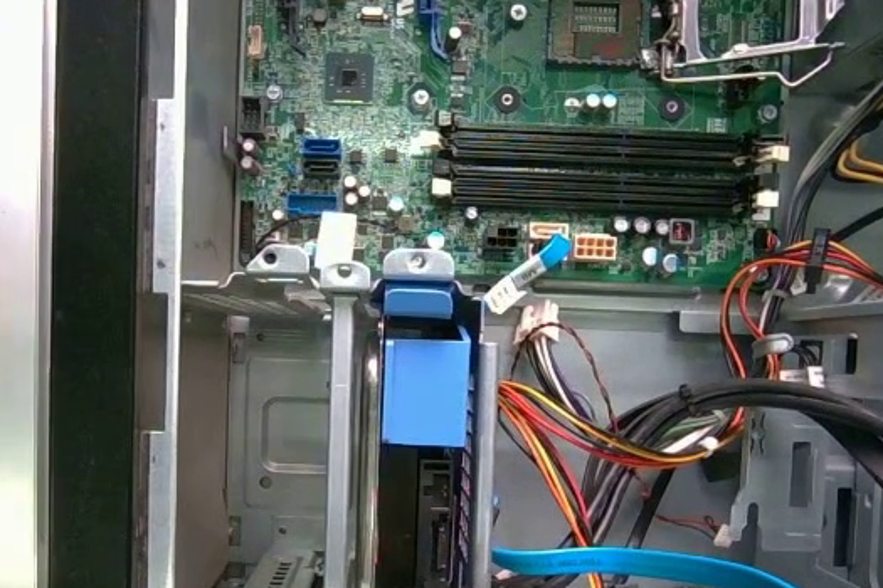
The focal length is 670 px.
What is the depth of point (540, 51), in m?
0.296
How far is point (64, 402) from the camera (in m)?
0.146
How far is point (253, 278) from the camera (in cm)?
17.0
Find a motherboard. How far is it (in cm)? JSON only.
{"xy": [485, 111], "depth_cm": 29.7}
